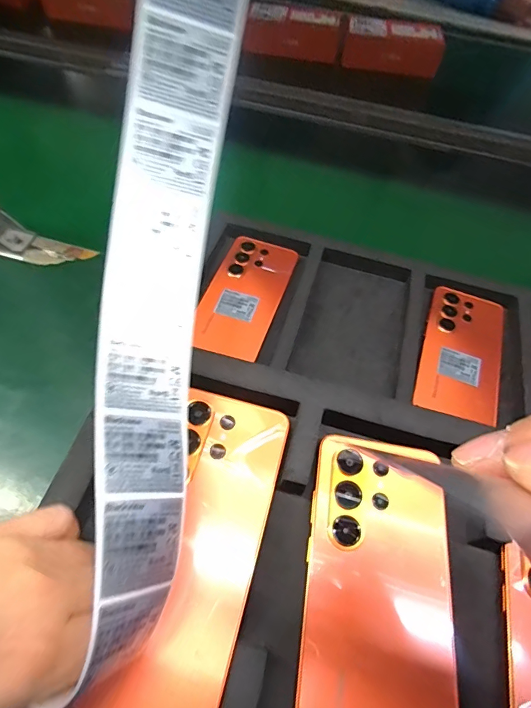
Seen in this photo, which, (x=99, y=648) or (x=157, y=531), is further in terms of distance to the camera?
(x=157, y=531)

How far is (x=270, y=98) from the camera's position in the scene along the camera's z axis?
0.739 meters

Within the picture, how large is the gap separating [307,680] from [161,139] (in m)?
0.271

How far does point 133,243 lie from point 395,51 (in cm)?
86.8

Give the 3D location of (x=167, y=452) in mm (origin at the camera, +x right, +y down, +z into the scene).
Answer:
(-46, 46, 199)

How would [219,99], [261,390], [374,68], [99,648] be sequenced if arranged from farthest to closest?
1. [374,68]
2. [261,390]
3. [219,99]
4. [99,648]

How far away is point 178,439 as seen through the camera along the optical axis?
0.675 feet

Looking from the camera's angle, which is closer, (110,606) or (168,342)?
(110,606)

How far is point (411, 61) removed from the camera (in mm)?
825

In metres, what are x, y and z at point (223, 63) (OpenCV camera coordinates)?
(-0.020, -0.137, 0.200)

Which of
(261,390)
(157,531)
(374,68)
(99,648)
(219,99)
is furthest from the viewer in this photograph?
(374,68)

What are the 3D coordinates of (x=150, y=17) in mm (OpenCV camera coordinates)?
(-51, -150, 189)

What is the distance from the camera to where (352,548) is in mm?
237

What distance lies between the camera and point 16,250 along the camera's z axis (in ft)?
1.580

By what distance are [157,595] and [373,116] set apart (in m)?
0.795

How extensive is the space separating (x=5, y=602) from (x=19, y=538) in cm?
3.3

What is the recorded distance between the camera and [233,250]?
0.489 meters

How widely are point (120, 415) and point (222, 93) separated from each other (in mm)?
160

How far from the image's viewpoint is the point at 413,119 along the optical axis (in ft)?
2.462

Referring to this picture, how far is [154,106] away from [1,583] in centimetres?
21.4

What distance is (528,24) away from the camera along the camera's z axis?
1011mm

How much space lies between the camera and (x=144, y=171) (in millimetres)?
208
